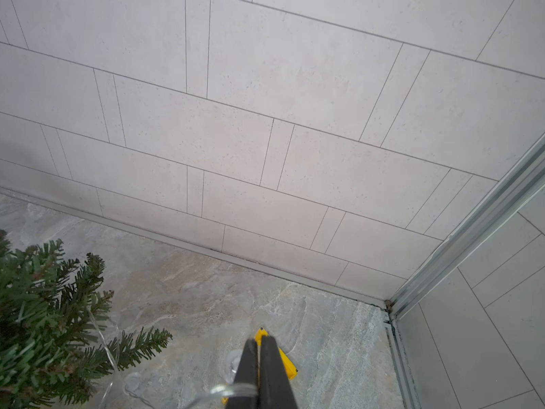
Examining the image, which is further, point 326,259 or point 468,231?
point 326,259

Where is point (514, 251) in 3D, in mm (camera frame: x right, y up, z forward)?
(374, -69, 375)

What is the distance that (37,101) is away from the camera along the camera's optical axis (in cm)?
44.2

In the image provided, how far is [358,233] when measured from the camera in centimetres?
50.7

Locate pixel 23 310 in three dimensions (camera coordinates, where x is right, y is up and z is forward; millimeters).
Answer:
(-186, -73, 156)

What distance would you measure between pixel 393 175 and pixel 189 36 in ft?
1.314

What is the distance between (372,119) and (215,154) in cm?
28.6

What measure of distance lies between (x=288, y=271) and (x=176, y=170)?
357 millimetres

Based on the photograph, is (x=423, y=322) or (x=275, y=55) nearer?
(x=275, y=55)

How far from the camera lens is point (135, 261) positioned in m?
0.497

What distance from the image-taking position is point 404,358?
478 millimetres

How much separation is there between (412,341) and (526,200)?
1.062 feet

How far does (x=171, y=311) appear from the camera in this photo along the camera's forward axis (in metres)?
0.434

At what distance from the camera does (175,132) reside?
440 mm

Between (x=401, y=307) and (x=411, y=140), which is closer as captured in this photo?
(x=411, y=140)

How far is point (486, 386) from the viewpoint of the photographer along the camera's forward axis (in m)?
0.348

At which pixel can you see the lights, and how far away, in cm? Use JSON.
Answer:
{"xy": [230, 389], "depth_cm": 6.5}

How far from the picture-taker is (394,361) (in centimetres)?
46.5

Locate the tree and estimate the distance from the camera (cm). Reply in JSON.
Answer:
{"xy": [13, 311], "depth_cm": 15.9}
